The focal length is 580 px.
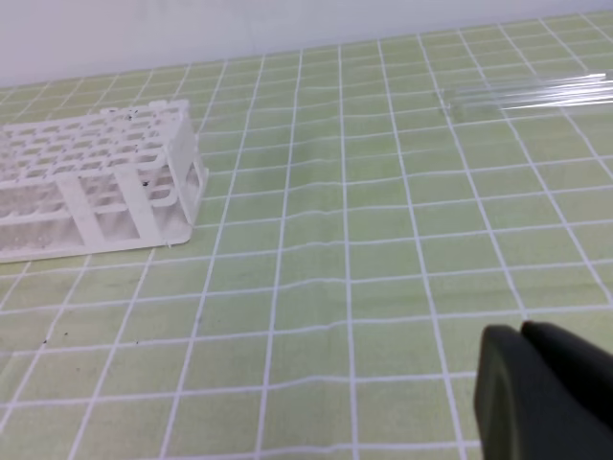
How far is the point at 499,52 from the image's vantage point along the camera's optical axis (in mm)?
634

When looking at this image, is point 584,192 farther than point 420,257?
Yes

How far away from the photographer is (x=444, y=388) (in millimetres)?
293

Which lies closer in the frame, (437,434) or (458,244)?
(437,434)

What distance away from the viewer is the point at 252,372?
0.320 metres

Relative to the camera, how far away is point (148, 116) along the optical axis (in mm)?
456

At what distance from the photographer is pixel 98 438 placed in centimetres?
30.1

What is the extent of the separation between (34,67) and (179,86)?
9.24 inches

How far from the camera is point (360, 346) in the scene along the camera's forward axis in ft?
1.061

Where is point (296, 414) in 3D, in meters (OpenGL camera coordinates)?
(0.000, -0.085, -0.294)

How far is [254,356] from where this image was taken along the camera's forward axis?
330 mm

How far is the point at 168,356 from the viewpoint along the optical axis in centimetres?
34.0

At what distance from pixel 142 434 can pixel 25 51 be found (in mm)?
649

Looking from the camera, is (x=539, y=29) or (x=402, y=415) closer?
(x=402, y=415)

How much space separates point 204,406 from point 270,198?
0.653ft

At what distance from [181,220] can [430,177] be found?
0.634 feet

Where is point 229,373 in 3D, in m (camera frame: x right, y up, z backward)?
(-0.037, -0.070, -0.322)
